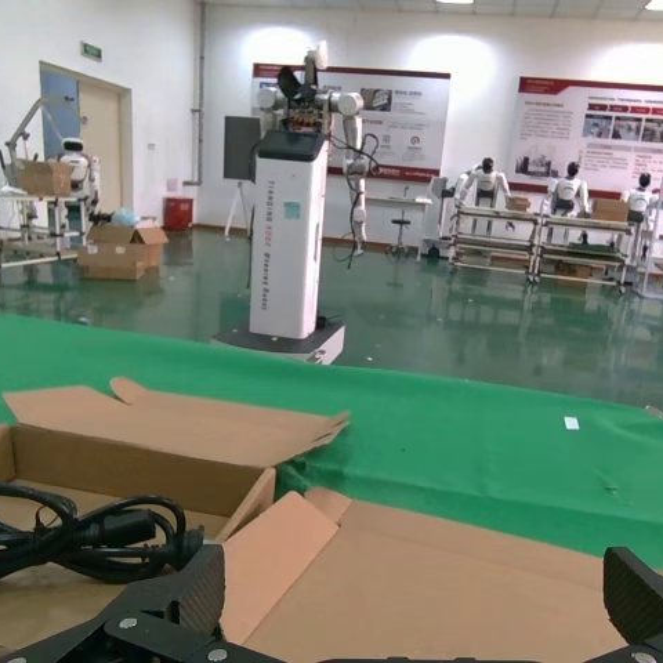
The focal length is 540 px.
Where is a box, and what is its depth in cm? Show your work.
Position in the image: (119, 252)
Opposite edges: (79, 250), (161, 255)
Span in pixels = sqrt((161 - 79)**2 + (255 - 250)**2) = 82 px
Actual span ~ 73.0 cm
Depth = focal length * actual span / span in pixels = 540 * 73.0 / 82 = 480.7 cm
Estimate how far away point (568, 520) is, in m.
0.484
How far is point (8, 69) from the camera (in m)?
4.949
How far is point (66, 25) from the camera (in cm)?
536.2
